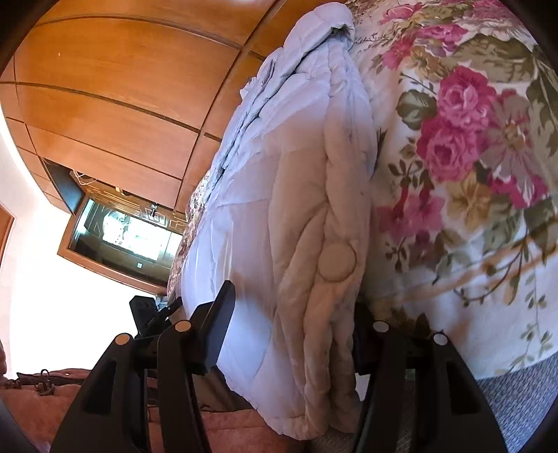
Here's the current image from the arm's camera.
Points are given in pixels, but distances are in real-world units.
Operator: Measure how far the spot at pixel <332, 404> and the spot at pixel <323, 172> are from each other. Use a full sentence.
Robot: distance from the spot at pixel <332, 404> to the spot at pixel <323, 172> is roughly 0.10 m
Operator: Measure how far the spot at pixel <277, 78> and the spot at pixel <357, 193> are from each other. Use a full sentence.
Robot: distance from the spot at pixel <277, 78> to the spot at pixel <357, 193> is roughly 0.24 m
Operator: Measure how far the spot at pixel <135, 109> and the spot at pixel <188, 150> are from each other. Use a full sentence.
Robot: distance from the spot at pixel <135, 109> to the spot at pixel <188, 150> is roughly 0.31 m
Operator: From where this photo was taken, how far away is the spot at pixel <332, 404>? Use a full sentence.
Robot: Relative to the camera, the spot at pixel <332, 404> sits at a depth of 0.07 m.
